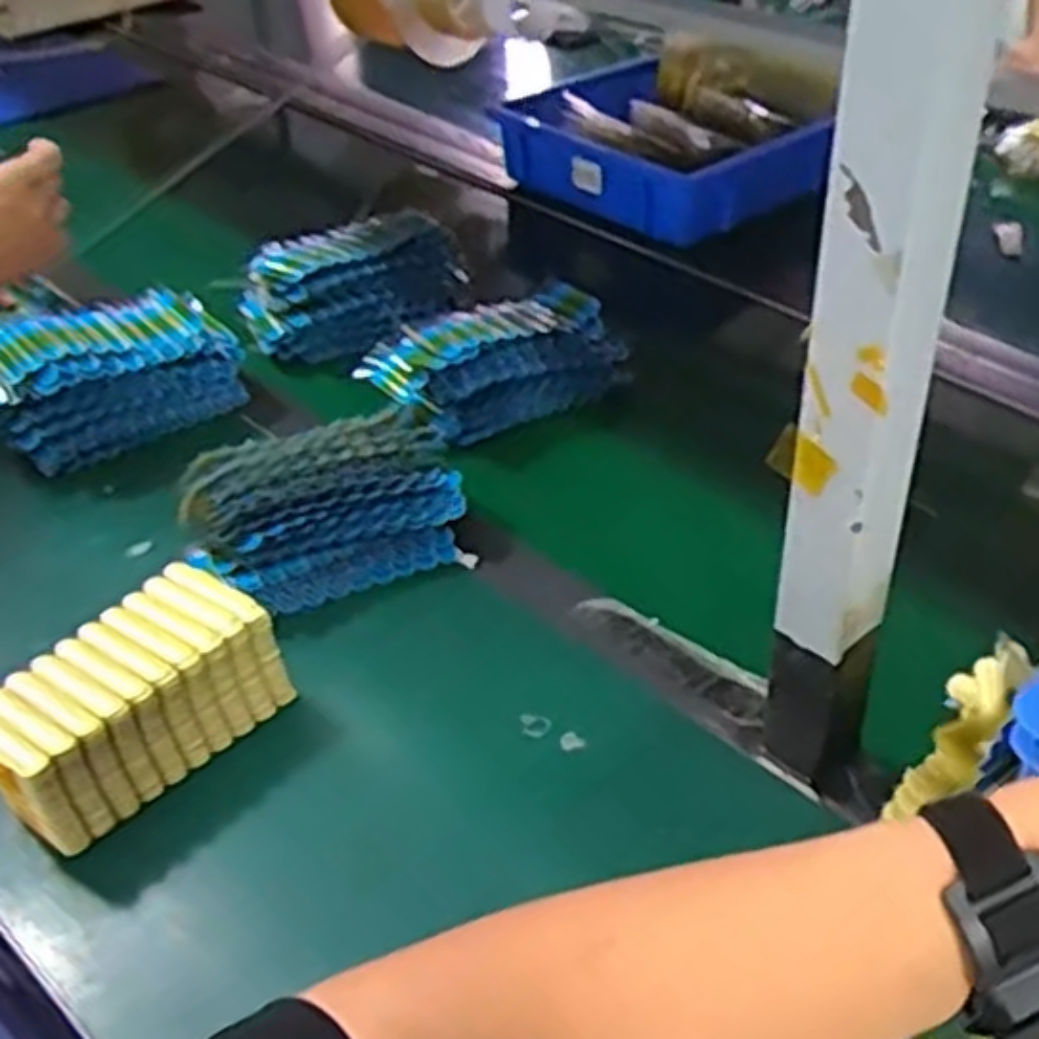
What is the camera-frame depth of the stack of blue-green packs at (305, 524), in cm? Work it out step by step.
Edges: (199, 550), (456, 470)
Actual size across the view: about 18.1 cm
Size in pixels = sqrt((456 - 199)^2 + (550 - 470)^2) = 269 px
Focal length: about 1210 px
Distance = focal length * actual size / size in pixels = 1210 * 18.1 / 269 = 81.4 cm
